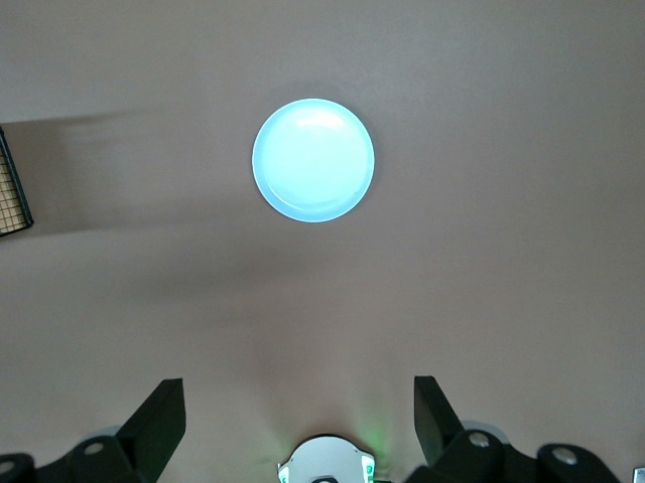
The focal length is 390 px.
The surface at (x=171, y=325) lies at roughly 0.68 metres from the camera.
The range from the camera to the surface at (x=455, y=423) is 0.12 metres.
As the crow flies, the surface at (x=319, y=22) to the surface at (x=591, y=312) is 0.67 metres.
